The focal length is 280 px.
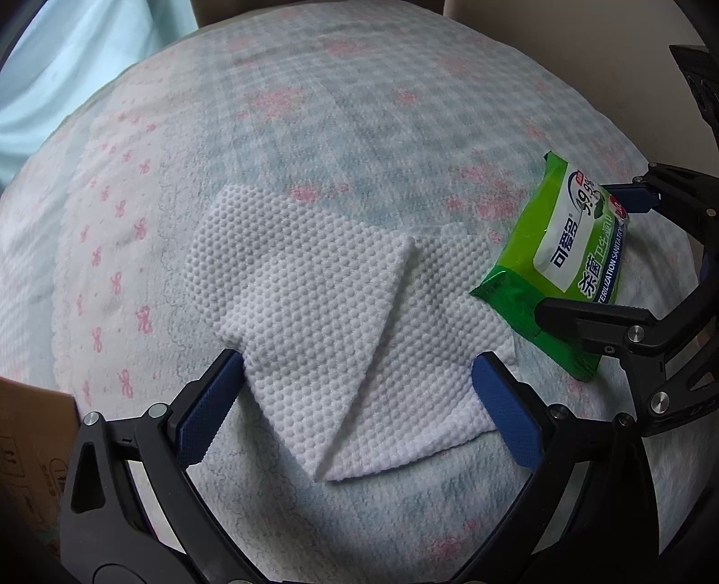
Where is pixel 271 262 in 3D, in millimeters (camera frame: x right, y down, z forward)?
(-38, -5, 114)

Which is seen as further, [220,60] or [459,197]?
[220,60]

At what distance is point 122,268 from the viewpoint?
0.401 feet

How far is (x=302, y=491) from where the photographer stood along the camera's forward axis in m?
0.084

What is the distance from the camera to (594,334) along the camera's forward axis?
72 mm

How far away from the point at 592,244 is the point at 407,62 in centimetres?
20.9

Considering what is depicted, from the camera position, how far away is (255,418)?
0.318 feet

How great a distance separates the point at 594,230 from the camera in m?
0.096

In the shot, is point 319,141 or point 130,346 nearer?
point 130,346

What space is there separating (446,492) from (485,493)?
18 mm

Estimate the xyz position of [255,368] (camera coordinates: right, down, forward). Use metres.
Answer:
(-0.042, 0.037, 0.100)

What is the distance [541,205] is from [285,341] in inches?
5.15

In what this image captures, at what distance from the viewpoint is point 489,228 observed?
0.408 ft

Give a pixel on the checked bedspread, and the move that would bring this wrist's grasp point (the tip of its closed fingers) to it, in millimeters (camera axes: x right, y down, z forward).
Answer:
(314,112), offset (-30, -142, 28)

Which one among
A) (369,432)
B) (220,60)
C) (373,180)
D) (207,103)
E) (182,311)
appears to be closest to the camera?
(369,432)

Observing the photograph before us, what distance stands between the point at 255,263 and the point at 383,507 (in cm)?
11.6

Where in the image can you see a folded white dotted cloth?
(341, 341)

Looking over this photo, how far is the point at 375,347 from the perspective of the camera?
104 mm

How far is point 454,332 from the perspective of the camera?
107 mm
